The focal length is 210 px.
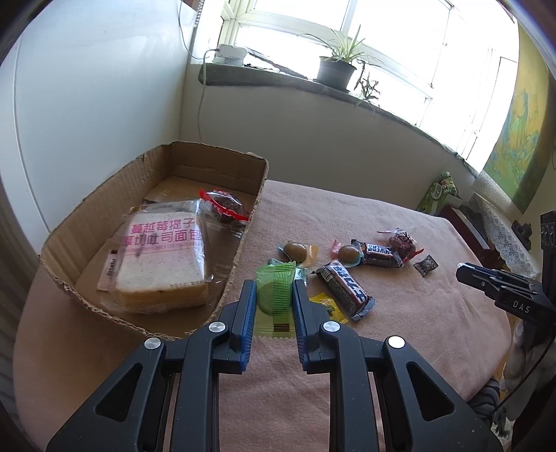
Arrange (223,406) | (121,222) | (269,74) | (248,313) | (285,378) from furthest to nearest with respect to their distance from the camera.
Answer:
(269,74) → (121,222) → (285,378) → (223,406) → (248,313)

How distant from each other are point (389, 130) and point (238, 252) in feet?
2.75

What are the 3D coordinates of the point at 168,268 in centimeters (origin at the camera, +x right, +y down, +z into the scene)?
(-8.4, 3.0, 15.3)

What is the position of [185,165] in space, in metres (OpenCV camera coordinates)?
(-0.142, -0.105, 0.310)

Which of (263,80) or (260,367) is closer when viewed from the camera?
(260,367)

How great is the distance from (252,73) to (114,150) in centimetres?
49.6

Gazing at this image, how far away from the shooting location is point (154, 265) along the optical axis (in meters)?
0.15

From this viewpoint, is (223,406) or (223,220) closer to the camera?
(223,406)

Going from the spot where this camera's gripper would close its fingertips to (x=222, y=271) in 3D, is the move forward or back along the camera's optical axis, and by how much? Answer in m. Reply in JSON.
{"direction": "forward", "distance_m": 0.079}

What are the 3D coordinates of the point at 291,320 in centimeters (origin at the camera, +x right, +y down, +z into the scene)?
(0.9, 4.8, 10.9)

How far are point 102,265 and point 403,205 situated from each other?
116.6cm

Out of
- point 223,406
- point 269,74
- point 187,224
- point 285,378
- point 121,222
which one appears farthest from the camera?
point 269,74

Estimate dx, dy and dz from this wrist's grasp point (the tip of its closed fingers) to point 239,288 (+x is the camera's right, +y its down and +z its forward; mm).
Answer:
(-34, 22, 74)

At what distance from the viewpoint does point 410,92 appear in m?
1.19

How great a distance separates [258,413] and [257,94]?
0.76m

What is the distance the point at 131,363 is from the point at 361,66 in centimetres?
79.6

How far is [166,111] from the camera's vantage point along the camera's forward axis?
49.8 cm

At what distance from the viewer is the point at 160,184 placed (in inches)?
11.36

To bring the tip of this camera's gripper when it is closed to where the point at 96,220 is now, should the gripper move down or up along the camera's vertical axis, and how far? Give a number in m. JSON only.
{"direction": "up", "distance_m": 0.046}

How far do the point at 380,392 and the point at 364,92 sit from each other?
2.281 feet

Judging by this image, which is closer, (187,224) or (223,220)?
(187,224)

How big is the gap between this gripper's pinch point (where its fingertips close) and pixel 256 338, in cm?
7.0

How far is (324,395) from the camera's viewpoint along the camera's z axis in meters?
0.14

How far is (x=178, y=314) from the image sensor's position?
0.16 metres

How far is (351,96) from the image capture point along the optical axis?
61.2 cm

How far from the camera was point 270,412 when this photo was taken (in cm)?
12.0

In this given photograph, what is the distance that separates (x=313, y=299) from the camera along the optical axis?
212 millimetres
